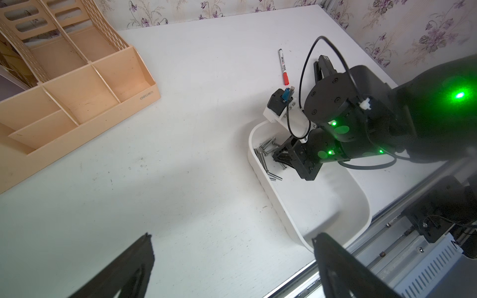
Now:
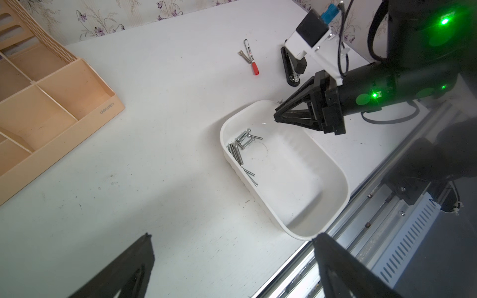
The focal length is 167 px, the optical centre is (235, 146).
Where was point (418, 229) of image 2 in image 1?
[436, 269]
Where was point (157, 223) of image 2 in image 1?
[177, 211]
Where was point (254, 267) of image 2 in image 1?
[264, 272]
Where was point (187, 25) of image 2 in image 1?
[226, 27]
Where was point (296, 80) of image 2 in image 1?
hidden
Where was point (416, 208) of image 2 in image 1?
[436, 247]
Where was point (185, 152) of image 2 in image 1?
[211, 148]
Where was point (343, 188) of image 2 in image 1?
[364, 211]
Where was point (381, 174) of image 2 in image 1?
[402, 205]
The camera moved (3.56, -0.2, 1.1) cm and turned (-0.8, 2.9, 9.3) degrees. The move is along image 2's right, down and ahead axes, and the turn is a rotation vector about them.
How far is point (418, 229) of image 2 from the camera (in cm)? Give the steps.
In image 1: (436, 269)
Lens distortion: small, but non-square pixels can throw off triangulation
Estimated depth ≈ 34.4 cm
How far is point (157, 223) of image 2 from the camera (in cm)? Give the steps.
In image 1: (177, 211)
Lens distortion: small
With the camera's turn undone = (177, 211) rotated by (0.8, -2.9, -9.3) degrees = (179, 219)
Shift in x = 179 - 157 = 22 px
Pixels from centre = 179 - 235 = -56 px
Depth = (focal length × move right - pixels from centre × move ahead) / shift = (167 × 3.56 - (-56) × 1.1) / 22 = (594.52 - (-61.6)) / 22 = 656.12 / 22 = 29.8 cm
